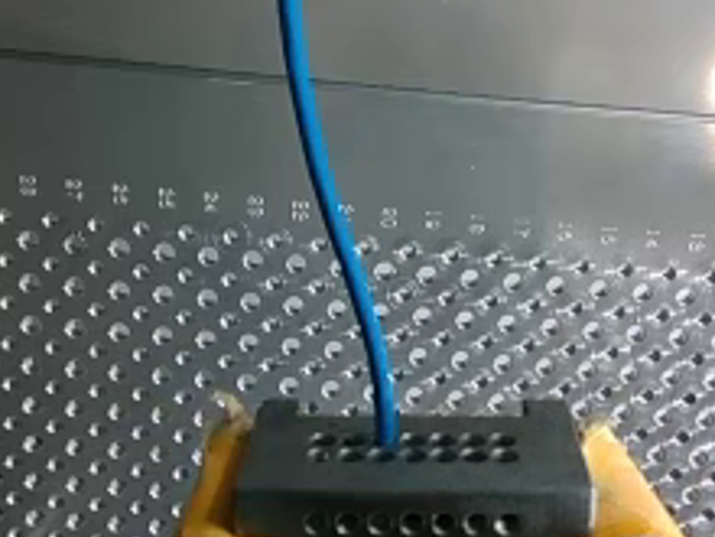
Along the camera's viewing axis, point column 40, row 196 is 443 mm out.
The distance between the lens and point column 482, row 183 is 434 mm.
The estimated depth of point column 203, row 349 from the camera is 459 mm.
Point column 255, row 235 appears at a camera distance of 444 mm.
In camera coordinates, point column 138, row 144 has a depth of 435 mm.
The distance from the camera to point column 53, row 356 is 461 mm.
